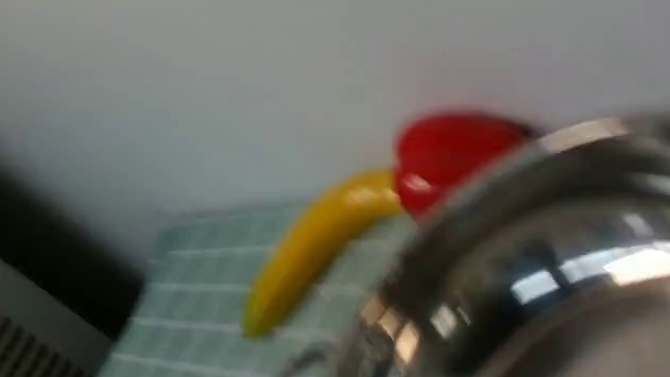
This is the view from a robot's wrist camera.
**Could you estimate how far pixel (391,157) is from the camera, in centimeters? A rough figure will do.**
About 72 cm

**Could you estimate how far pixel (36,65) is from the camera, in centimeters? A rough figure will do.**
About 84 cm

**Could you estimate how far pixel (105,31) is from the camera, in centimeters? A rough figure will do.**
About 75 cm

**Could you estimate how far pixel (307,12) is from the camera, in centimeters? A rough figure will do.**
About 62 cm

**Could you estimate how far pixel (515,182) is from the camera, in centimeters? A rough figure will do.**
About 49 cm

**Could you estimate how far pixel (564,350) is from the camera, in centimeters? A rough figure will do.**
About 45 cm

